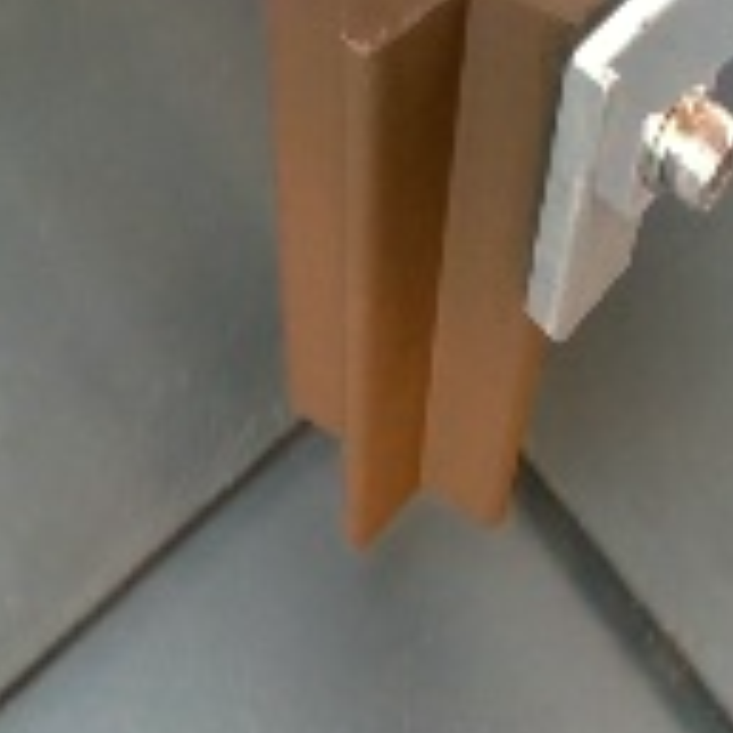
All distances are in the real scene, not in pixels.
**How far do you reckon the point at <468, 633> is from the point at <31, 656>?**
10.6 cm

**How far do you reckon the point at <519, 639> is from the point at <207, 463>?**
8.6 cm

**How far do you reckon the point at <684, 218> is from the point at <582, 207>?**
11.5 cm

